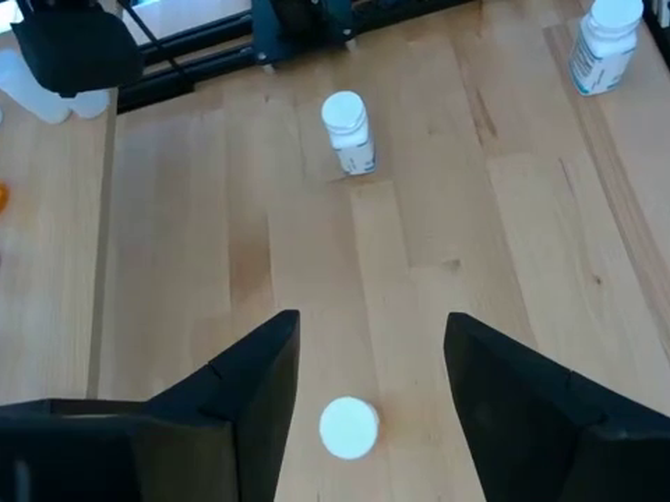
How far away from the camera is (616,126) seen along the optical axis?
0.436 metres

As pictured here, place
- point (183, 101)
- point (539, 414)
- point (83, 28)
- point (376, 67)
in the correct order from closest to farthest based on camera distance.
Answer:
point (539, 414) → point (83, 28) → point (376, 67) → point (183, 101)

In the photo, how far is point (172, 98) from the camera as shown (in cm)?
59.3

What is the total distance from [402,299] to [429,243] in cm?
6.1

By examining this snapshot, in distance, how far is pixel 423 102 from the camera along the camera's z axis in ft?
1.633

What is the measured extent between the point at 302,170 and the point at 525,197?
235 millimetres

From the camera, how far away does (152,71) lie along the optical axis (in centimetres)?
60.5

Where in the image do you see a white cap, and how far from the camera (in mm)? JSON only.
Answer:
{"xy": [345, 427], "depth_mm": 342}

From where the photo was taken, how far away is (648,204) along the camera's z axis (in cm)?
40.5

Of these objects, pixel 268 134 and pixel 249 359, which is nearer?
pixel 249 359

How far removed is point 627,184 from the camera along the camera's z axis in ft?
1.361

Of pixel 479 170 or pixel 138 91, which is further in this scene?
pixel 138 91

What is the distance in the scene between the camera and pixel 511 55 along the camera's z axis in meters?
0.491

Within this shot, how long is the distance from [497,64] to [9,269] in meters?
0.513

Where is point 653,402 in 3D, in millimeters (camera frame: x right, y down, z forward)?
(253, 120, 354)

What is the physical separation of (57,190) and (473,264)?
14.86 inches

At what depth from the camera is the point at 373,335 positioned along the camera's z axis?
426 millimetres

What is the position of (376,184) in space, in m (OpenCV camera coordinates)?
(0.043, -0.070, 0.478)
